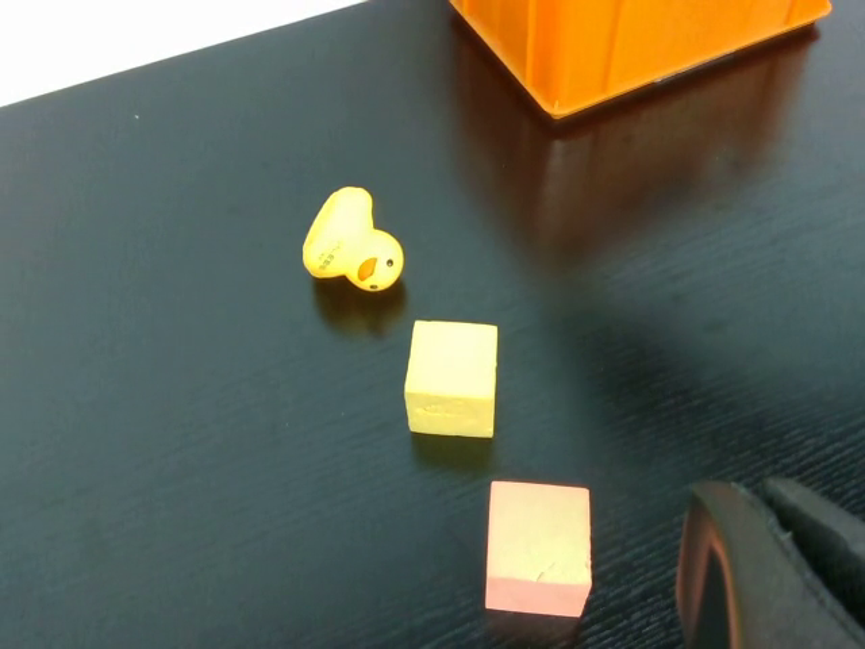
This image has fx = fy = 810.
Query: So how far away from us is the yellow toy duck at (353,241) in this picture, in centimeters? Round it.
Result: ~40 cm
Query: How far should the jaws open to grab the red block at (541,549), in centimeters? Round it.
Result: ~4 cm
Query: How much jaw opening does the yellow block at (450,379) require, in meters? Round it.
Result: ~0.04 m
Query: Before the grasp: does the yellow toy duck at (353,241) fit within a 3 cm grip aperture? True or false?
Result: false
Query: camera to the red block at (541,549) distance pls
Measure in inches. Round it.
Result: ~12 in
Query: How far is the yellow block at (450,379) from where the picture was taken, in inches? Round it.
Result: ~14 in
